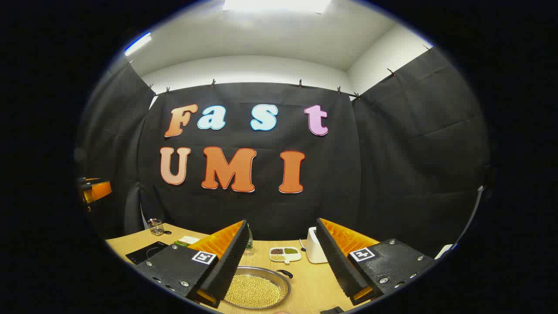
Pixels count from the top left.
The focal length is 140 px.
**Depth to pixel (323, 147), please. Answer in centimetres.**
~93.6cm

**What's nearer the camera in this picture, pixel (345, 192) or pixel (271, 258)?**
pixel (271, 258)

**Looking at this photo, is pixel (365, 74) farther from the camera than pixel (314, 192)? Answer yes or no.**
yes

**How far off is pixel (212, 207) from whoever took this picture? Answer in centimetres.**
~78.3cm

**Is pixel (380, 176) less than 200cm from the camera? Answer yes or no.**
yes

